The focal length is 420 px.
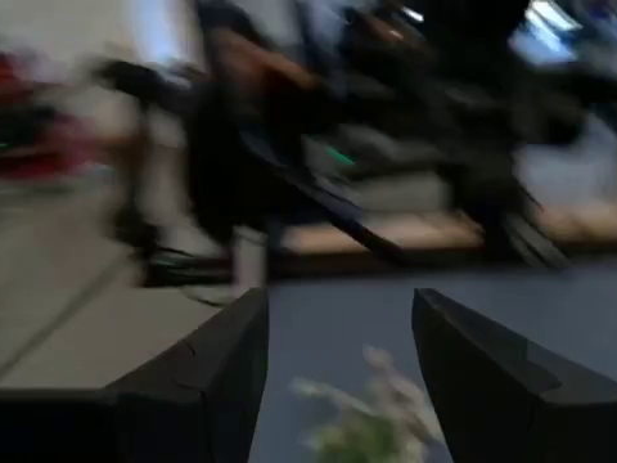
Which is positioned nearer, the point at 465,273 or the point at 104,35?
the point at 465,273

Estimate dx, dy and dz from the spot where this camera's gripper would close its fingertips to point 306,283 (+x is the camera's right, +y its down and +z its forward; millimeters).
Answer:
(-13, 68, 597)

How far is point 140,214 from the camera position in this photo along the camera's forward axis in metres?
0.75

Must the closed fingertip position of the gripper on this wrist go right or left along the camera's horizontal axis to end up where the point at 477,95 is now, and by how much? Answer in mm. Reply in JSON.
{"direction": "right", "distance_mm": 105}

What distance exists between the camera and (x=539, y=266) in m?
0.61

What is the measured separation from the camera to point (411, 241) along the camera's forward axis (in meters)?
0.74

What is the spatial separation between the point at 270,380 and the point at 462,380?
48.2cm

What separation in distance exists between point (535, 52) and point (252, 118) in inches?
15.72

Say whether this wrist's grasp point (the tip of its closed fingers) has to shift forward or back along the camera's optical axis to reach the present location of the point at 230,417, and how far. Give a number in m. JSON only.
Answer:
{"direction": "back", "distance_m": 0.040}

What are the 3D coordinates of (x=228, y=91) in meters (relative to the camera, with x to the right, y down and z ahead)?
(-0.113, -0.196, 0.590)

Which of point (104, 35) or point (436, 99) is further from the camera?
point (104, 35)

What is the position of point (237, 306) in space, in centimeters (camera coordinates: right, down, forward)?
(-1.6, 1.6, 9.2)

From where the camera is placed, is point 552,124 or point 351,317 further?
point 351,317

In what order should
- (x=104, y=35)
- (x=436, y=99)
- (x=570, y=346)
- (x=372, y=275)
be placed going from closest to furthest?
(x=436, y=99)
(x=570, y=346)
(x=372, y=275)
(x=104, y=35)

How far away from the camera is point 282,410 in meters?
0.48

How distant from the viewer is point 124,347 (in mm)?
2126

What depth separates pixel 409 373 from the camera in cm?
49.1

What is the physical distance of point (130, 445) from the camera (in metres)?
0.04

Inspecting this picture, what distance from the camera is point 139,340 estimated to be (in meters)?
2.16

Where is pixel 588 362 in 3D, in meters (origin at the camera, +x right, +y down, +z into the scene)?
(0.306, 0.143, 0.456)

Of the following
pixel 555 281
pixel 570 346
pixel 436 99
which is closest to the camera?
pixel 436 99

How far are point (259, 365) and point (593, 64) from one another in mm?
309

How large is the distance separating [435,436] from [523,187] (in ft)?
1.19

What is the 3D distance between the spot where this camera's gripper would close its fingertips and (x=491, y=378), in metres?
0.05

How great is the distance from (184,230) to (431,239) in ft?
1.52

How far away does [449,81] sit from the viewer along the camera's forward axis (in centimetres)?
28.2
